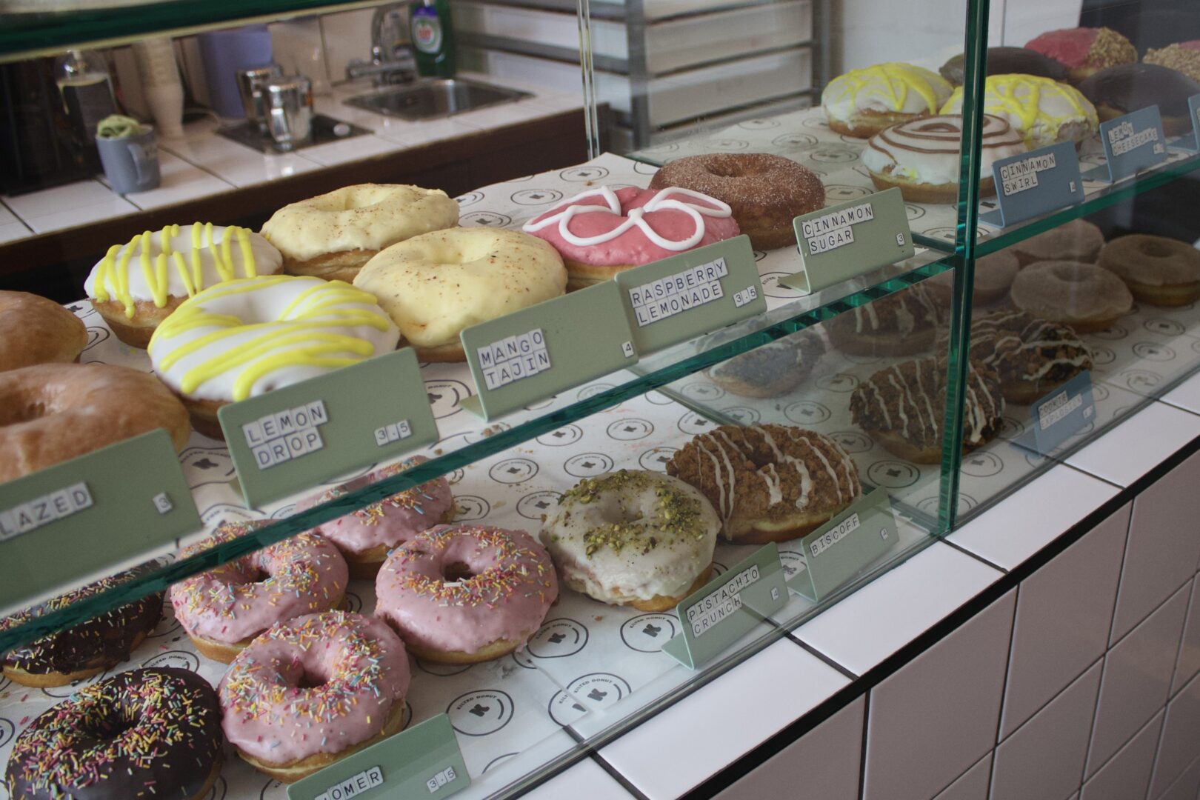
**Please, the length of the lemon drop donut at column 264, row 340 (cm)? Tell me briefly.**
About 10.0cm, I think.

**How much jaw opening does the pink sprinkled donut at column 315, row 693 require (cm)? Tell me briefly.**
Close to 9.3cm.

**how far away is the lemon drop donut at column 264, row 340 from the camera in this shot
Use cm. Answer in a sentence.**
The lemon drop donut at column 264, row 340 sits about 62.7cm away.

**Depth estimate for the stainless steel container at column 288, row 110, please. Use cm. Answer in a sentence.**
The camera is 164.6cm from the stainless steel container at column 288, row 110.

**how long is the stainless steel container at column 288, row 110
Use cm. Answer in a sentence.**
I'd say 8.2cm.

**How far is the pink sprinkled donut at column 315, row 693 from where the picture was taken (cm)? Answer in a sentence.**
That's 69.2cm.

